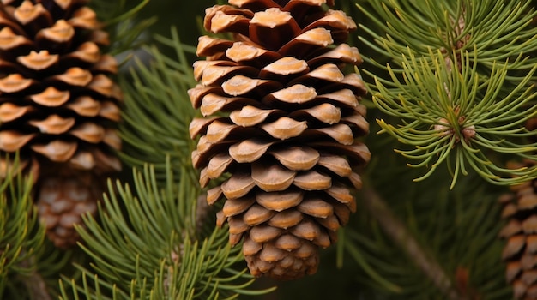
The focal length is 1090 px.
Operator: Straight-line distance, the surface at column 352, row 119 to the small pine cone at column 67, row 205, in centimetres? A rough figure will do.
Robot: 19cm.
Operator: Could you estimate how far the small pine cone at column 67, row 205 is from the camera, in centimetres? A rough figure will do.
Robot: 66cm.
Operator: What's the length of the vector from the surface at column 281, row 49 to the surface at column 59, row 53, in centimetres? A rough figure will do.
Robot: 16cm.
Operator: Camera-to-surface at column 352, row 119 range, in centimetres? A rough figure will do.
Robot: 57cm.
